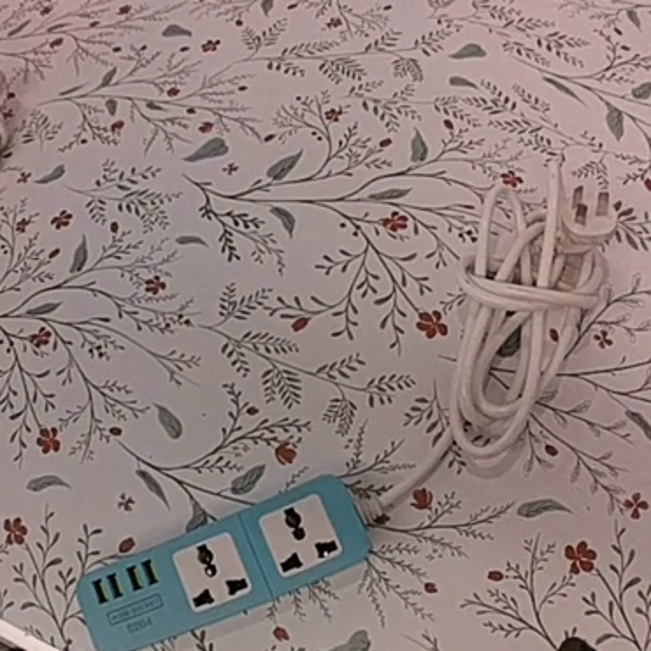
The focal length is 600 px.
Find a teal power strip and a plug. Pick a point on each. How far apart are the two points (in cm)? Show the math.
Teal power strip: at (304, 536), depth: about 29.5 cm
Plug: at (588, 220), depth: about 30.6 cm
Gap across the image: about 23.7 cm
Depth gap = 30.6 - 29.5 = 1.1 cm
Straight-line distance = sqrt(gap across the image^2 + depth gap^2) = sqrt(23.7^2 + 1.1^2) = 23.7 cm
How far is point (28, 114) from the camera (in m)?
0.467
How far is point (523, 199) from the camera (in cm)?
37.1
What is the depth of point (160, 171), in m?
0.419
